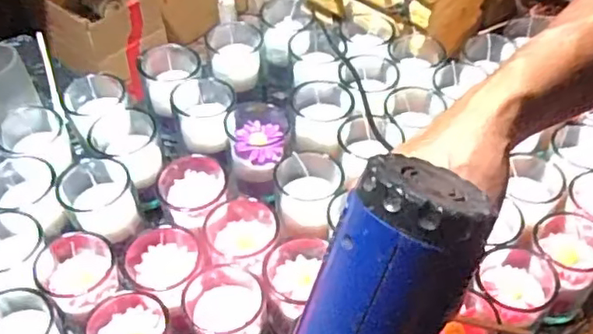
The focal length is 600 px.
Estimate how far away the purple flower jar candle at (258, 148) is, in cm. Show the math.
Endpoints: (258, 101), (258, 196)
Real size: about 10.7 cm
Apparent size = 196 - 101 = 95 px
Distance from the camera = focal length * real size / apparent size = 600 * 10.7 / 95 = 67.6 cm
